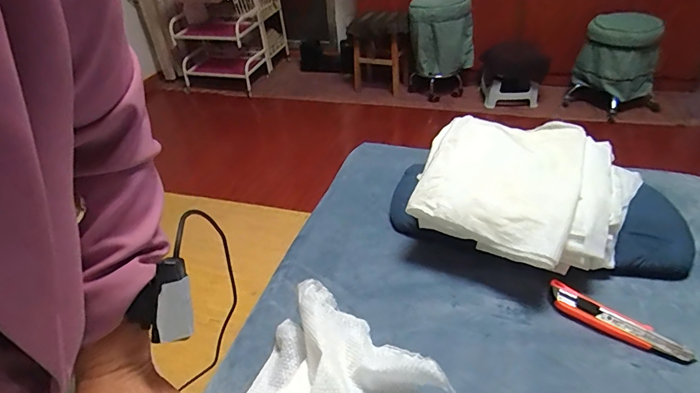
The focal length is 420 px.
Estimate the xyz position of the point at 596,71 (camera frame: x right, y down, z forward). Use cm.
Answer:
(119.6, -60.8, 205.3)

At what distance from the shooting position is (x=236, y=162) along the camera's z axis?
270.3 cm

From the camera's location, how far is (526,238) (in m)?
0.549

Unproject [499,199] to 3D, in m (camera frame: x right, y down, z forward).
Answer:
(0.212, 0.004, 0.600)

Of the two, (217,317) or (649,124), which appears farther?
(649,124)

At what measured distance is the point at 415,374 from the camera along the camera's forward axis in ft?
1.467

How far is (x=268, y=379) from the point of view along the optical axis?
0.494 m

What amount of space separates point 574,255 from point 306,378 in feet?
1.218

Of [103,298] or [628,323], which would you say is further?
[628,323]

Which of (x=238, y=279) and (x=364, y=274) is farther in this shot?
(x=238, y=279)

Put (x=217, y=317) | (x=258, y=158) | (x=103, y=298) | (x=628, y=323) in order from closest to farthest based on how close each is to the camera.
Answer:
(x=103, y=298)
(x=628, y=323)
(x=217, y=317)
(x=258, y=158)

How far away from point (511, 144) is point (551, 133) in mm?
90

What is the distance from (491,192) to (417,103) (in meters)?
1.864

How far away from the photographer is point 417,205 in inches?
23.67

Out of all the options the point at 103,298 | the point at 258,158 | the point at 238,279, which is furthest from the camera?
the point at 258,158

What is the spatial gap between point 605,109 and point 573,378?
7.055 ft

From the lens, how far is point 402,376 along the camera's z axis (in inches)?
17.89

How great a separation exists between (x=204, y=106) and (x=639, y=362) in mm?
2648

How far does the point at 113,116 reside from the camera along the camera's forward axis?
32.9 cm

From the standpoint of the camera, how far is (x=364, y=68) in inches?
98.33

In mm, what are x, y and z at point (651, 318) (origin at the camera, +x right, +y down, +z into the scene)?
(374, 152, 525)

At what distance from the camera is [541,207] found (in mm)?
577

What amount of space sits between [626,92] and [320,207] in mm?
2000
